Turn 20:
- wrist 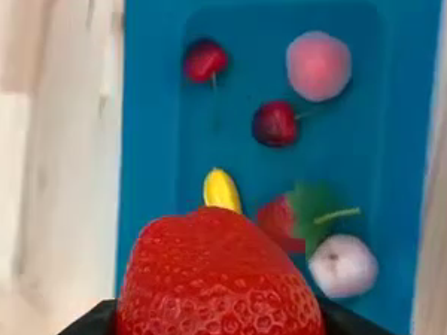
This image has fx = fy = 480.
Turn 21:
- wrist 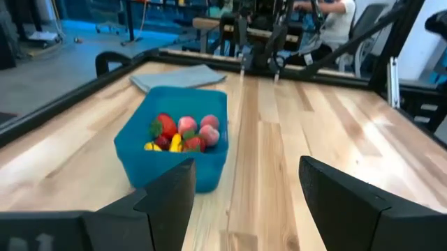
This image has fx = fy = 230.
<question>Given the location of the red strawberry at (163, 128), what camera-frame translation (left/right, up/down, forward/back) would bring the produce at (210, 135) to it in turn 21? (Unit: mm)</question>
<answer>Left 73 millimeters, then up 10 millimeters, then forward 9 millimeters.</answer>
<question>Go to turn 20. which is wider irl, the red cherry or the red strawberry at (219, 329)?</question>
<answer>The red strawberry.</answer>
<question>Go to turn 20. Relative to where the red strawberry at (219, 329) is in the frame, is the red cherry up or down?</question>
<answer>Up.</answer>
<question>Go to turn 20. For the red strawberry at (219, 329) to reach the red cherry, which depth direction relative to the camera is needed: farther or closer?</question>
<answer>Farther.</answer>
